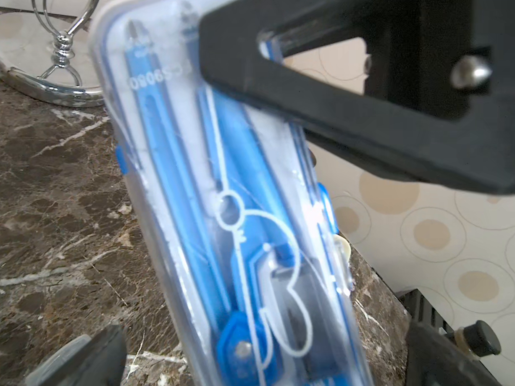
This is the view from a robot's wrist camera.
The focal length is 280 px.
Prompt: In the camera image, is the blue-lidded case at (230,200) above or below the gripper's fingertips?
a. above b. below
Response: a. above

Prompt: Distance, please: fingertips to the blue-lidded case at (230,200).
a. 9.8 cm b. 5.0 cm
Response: b. 5.0 cm

